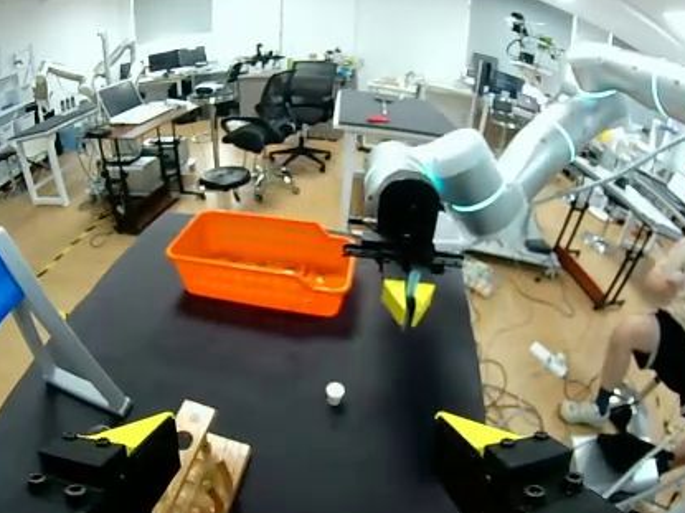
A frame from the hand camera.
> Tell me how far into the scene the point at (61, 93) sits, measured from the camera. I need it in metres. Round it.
From the viewpoint of this photo, the point at (61, 93) is 2.98 metres away.
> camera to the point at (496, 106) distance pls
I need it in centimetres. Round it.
The distance from the camera to the point at (496, 106) is 390 centimetres.
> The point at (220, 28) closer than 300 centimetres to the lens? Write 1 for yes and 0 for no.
0
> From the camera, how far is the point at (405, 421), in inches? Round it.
Along the camera's viewing axis, the point at (405, 421) is 16 inches out.
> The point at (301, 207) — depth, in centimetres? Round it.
The camera sees the point at (301, 207) at a depth of 245 centimetres.
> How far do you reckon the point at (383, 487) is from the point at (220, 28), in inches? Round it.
Between the point at (383, 487) and the point at (220, 28), the distance is 231 inches.
